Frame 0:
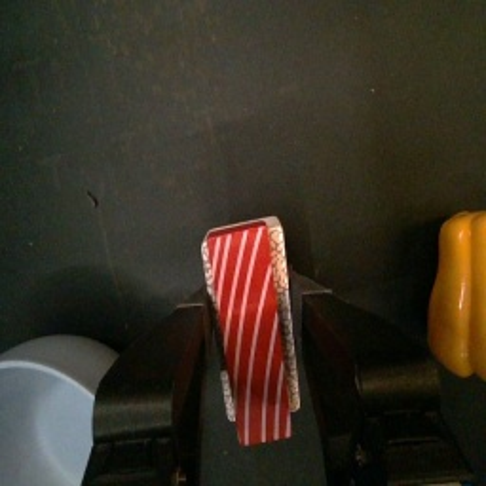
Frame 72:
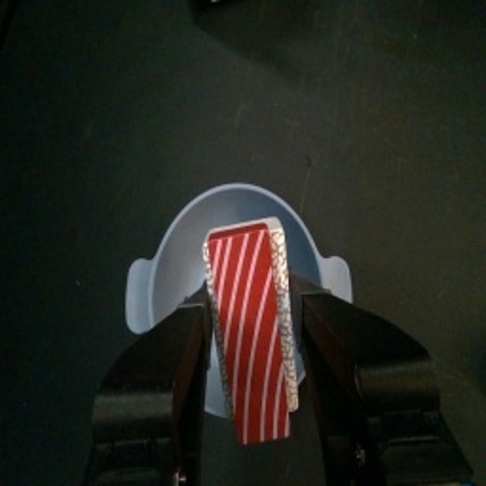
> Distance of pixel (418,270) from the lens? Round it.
0.23 metres
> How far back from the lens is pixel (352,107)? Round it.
0.25 metres
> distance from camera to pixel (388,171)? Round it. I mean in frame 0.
0.16 metres
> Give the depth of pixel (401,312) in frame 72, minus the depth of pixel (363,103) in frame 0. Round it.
0.07 metres
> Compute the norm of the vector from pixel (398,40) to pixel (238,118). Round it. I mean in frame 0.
0.09 metres
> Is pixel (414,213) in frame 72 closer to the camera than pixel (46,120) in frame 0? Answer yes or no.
no
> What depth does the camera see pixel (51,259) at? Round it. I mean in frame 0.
0.19 metres
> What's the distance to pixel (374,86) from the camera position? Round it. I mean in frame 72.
0.25 metres
